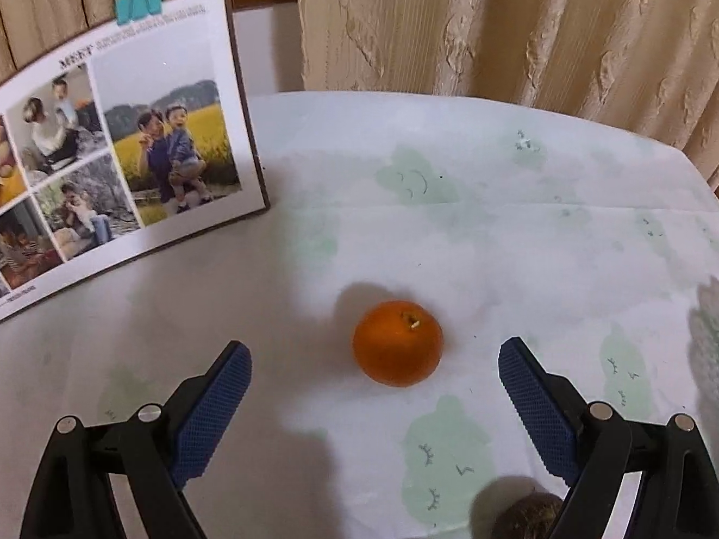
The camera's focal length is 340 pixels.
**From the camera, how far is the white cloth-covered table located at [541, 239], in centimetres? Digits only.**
20.8

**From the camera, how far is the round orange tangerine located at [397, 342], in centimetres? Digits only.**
13.0

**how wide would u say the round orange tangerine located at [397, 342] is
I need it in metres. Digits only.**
0.038

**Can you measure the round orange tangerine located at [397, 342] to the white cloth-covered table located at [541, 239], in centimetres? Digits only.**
13.7

